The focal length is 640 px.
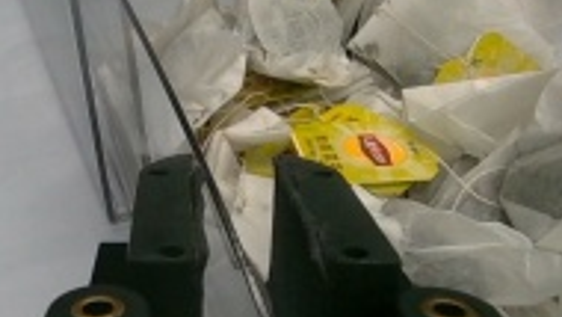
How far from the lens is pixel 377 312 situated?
0.08 m

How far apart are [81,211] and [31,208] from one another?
19 millimetres

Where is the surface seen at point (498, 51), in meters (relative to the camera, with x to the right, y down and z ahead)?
(0.061, -0.031, 0.200)

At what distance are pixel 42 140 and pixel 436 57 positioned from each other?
14.7 cm

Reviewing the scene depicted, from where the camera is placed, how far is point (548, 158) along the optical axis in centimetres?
15.1

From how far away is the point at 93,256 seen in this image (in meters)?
0.21

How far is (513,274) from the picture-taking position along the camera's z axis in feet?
0.41

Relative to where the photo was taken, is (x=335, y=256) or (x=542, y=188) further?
(x=542, y=188)

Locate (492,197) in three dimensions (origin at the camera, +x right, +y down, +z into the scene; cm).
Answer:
(5.0, 1.0, 16.7)

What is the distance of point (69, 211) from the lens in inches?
8.64

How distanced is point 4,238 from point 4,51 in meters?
0.11

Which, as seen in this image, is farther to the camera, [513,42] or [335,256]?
[513,42]

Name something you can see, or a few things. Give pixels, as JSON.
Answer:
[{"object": "tea bags", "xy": [462, 114]}]

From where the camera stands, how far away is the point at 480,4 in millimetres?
201

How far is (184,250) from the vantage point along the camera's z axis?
0.08 meters

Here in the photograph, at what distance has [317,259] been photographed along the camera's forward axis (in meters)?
0.08

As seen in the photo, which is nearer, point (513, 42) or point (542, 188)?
point (542, 188)

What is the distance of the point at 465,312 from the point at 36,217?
0.18 metres
